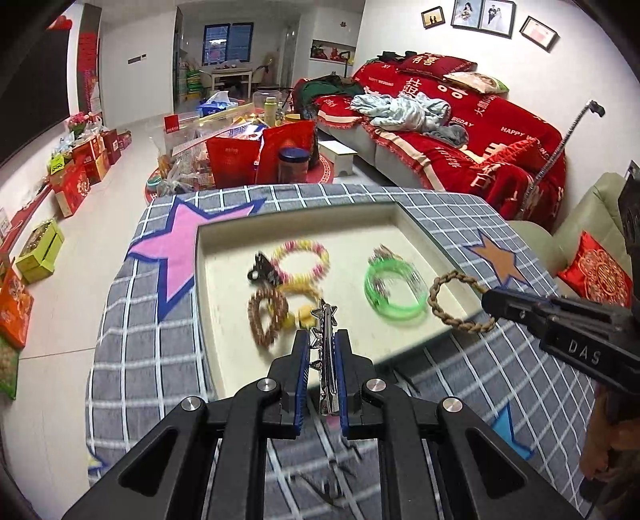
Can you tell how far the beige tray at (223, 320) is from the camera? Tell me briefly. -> Roughly 22.5 cm from the viewpoint.
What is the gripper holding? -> a silver metallic bracelet or hair clip
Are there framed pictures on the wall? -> yes
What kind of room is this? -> a living room
